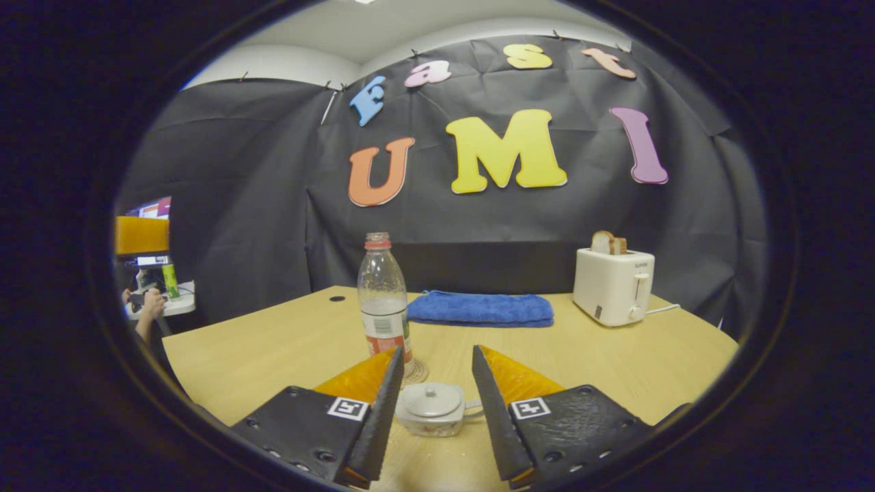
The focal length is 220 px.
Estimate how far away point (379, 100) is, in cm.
81.8
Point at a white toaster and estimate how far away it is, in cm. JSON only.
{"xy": [612, 275], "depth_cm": 33.6}
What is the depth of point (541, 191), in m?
0.571
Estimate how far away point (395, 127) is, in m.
0.792
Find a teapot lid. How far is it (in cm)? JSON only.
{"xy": [433, 398], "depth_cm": 15.6}
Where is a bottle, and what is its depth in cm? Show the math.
Position in the image: (381, 288)
Opposite edges: (359, 306), (406, 301)
Size in the image = √((406 − 359)² + (306 − 301)²) = 47 px
Actual size ≈ 5.6 cm
Depth = focal length × actual size / size in the image = 220 × 5.6 / 47 = 26.2 cm
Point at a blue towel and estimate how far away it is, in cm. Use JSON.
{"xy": [441, 308], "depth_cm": 51.1}
